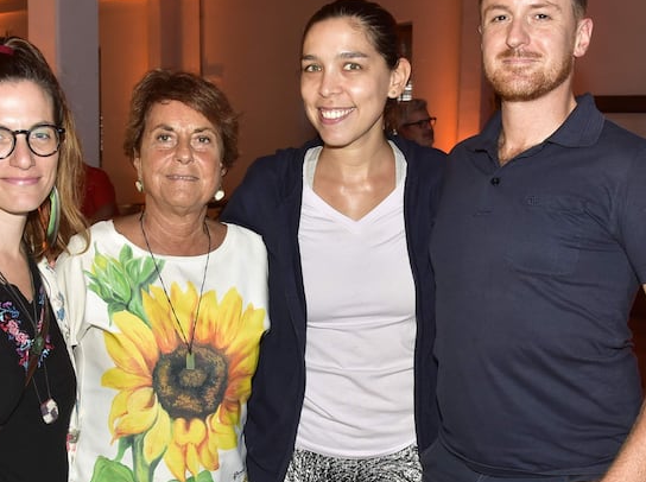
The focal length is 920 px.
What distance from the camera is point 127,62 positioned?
1572 cm

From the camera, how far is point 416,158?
2.36 metres

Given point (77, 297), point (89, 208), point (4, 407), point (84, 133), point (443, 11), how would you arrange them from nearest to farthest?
point (4, 407) < point (77, 297) < point (89, 208) < point (84, 133) < point (443, 11)

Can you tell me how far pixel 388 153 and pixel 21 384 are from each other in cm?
112

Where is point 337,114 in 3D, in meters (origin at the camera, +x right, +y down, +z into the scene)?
(0.04, -0.30, 2.24)

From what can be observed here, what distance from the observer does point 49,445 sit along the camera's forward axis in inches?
68.8

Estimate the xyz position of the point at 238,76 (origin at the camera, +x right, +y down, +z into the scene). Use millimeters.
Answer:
(-1331, -2569, 14487)

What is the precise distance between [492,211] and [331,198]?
51 centimetres

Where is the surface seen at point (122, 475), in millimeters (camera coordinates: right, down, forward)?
(-449, 526, 2033)

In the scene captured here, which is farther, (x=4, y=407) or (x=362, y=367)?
(x=362, y=367)

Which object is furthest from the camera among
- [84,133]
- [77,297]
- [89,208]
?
[84,133]

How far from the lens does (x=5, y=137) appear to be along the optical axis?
1709 millimetres

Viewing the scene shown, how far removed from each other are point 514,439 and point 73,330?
964 millimetres

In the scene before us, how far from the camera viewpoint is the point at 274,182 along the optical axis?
232 centimetres

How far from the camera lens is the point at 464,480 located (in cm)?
194

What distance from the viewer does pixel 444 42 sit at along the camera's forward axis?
12.1 meters

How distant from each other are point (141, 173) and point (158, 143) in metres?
0.10

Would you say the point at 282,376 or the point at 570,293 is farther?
the point at 282,376

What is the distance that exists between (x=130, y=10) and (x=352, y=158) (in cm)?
1418

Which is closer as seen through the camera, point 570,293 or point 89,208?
point 570,293

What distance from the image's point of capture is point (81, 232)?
2024 millimetres

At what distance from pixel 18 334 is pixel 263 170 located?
857 mm

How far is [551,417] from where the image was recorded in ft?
6.02
